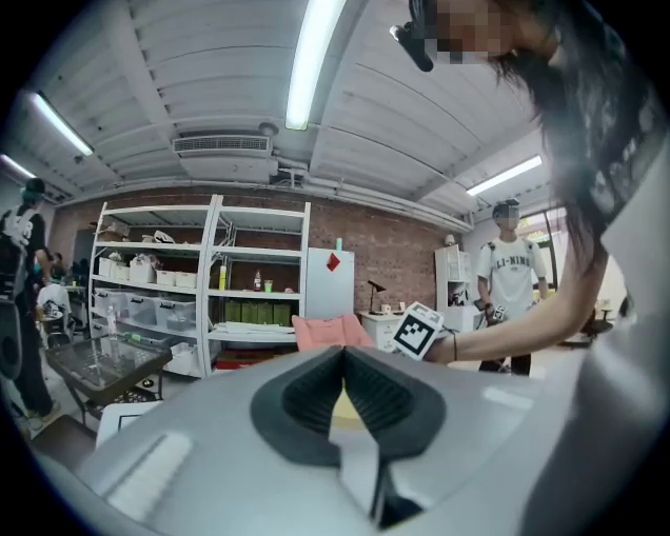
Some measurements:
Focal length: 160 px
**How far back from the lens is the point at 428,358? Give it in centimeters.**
22.7 centimeters

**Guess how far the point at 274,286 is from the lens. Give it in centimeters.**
207.9 centimeters

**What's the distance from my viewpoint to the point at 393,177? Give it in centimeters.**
235.0 centimeters

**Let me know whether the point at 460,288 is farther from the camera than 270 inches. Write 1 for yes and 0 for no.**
0

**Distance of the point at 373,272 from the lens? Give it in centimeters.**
257.7 centimeters

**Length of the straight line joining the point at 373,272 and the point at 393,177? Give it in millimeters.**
1644 millimeters

